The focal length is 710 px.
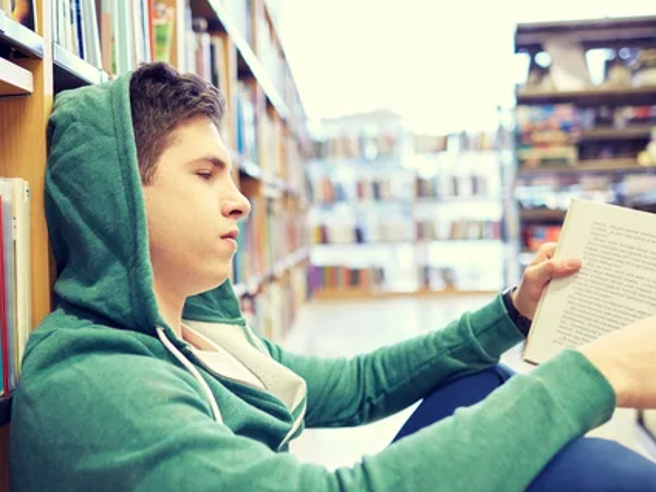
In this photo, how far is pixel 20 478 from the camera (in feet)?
2.26

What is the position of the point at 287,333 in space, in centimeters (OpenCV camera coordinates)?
(-23, 49, 398)

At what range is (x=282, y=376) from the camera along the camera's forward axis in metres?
1.04

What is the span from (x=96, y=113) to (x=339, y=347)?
3.10 meters

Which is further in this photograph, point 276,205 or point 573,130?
point 573,130

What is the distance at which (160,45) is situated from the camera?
1.55 metres

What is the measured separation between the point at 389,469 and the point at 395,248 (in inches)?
251

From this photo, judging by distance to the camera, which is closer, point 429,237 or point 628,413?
point 628,413

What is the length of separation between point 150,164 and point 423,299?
5.70m

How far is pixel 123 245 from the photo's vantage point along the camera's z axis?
2.64 ft

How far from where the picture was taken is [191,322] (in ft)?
3.56

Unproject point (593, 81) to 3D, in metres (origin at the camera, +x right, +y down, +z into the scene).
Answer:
(1.73, -1.08, 4.70)

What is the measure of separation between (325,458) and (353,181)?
4.94 meters

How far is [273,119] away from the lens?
387cm

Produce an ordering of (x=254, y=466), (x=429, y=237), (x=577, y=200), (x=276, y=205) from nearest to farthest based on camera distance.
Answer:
1. (x=254, y=466)
2. (x=577, y=200)
3. (x=276, y=205)
4. (x=429, y=237)

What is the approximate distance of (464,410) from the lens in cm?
67

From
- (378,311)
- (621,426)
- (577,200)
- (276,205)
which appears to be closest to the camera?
(577,200)

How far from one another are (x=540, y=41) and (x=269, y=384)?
4247mm

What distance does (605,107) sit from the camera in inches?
190

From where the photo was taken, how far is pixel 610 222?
3.38 ft

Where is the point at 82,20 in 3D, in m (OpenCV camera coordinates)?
(-0.39, -0.36, 1.11)

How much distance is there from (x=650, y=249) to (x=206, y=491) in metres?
0.71

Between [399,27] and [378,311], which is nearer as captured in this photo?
[378,311]
